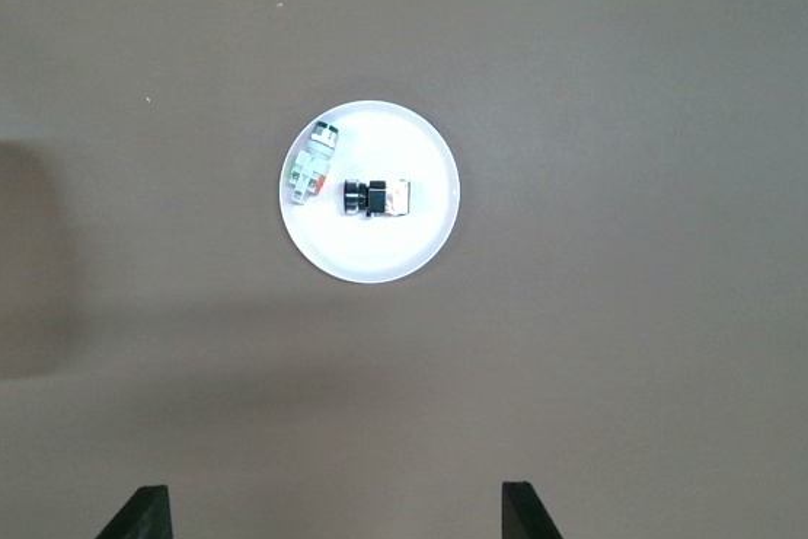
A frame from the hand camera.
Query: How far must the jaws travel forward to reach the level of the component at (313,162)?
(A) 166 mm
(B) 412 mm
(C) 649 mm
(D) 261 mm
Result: (B)
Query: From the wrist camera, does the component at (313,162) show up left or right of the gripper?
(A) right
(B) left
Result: (B)
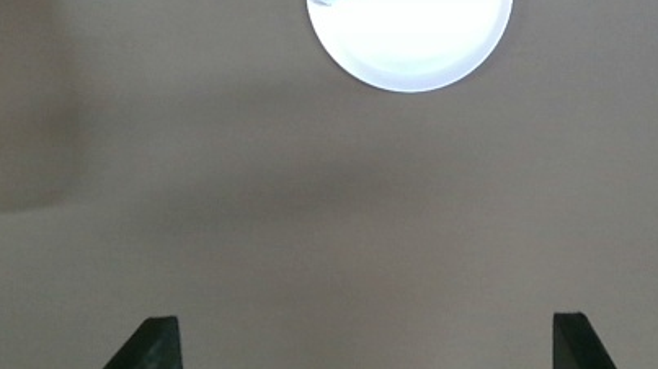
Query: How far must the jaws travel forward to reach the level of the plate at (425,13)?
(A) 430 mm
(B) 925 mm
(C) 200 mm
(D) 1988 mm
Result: (A)
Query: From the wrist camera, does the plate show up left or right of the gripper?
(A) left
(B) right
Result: (B)
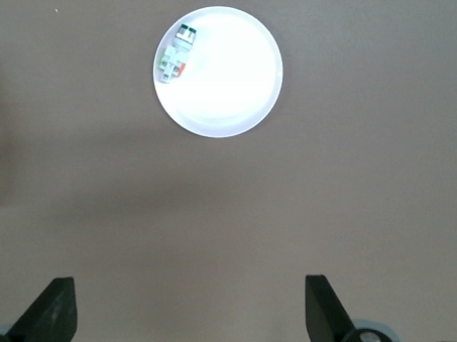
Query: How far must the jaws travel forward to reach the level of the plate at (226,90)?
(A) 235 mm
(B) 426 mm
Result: (B)
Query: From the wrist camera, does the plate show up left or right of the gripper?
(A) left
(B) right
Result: (B)
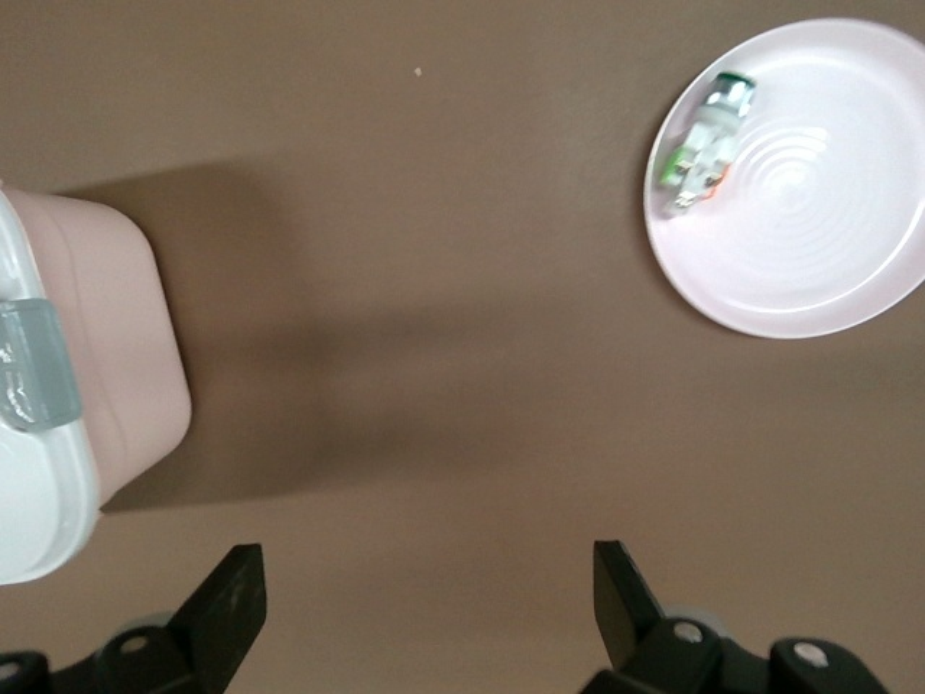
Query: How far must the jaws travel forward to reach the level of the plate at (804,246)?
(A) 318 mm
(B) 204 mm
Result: (B)
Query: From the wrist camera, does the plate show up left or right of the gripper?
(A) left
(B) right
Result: (B)
